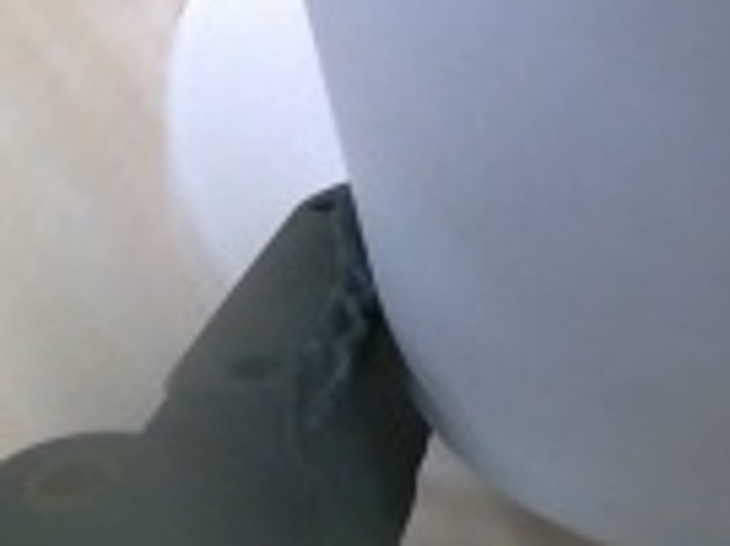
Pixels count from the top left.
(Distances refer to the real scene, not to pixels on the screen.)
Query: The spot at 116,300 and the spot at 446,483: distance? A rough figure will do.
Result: 0.05 meters.
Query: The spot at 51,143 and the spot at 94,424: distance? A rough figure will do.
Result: 0.04 meters.
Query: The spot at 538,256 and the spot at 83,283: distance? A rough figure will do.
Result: 0.09 meters.
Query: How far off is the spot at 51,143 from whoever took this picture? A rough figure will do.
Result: 0.16 meters.
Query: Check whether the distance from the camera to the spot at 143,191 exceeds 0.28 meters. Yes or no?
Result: No.
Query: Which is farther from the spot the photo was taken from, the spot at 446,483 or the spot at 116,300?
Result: The spot at 116,300.
